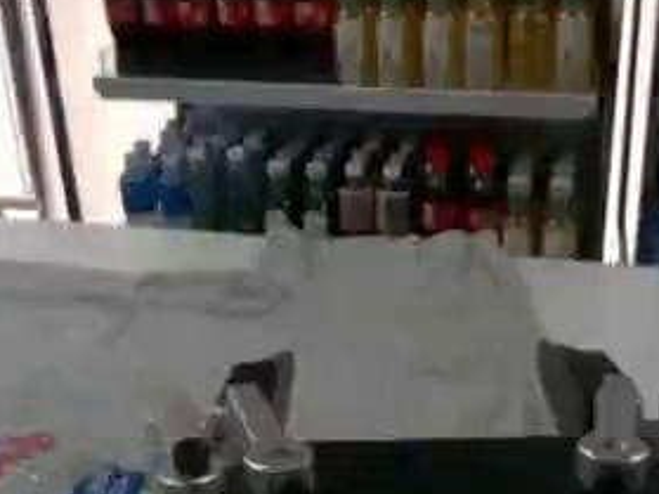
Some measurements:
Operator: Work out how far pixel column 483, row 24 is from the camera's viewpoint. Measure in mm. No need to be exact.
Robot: About 1197mm.
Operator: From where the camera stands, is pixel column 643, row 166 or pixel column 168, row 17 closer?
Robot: Pixel column 643, row 166.
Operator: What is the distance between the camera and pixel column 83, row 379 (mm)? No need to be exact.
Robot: About 438mm.
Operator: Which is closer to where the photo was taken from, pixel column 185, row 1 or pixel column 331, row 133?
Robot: Pixel column 185, row 1.
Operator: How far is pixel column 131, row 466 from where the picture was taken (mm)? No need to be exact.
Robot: About 369mm.
